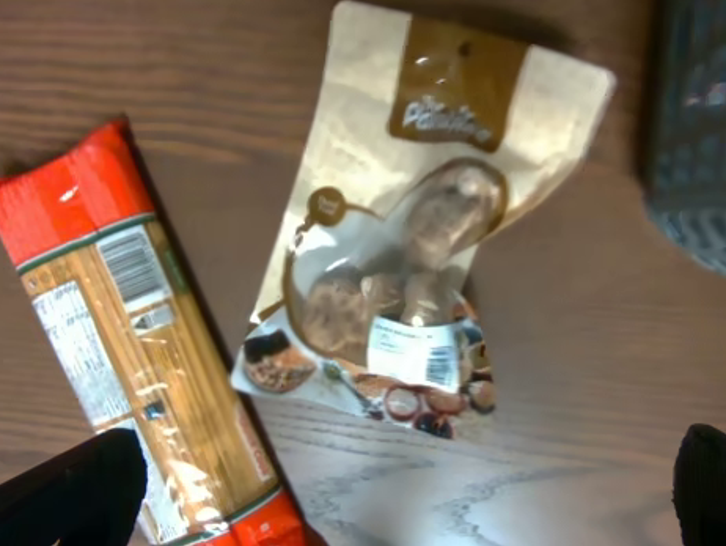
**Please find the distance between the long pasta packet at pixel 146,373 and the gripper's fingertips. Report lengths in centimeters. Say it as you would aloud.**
twenty-four centimetres

